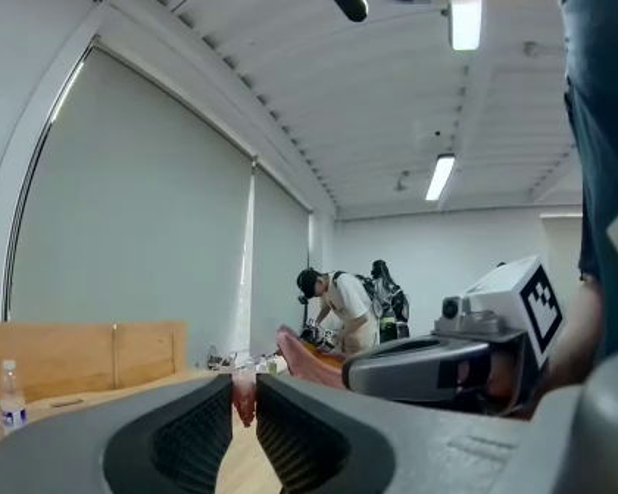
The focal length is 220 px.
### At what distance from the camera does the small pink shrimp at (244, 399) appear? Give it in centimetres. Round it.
Roughly 9 cm.

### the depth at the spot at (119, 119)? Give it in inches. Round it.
Roughly 36 in.

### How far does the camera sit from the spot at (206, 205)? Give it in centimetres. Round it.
Roughly 164 cm.

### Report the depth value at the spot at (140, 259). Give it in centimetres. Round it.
Roughly 104 cm.

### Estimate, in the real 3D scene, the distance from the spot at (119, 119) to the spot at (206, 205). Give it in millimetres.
Roughly 884 mm.

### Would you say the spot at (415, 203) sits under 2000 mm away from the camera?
No.

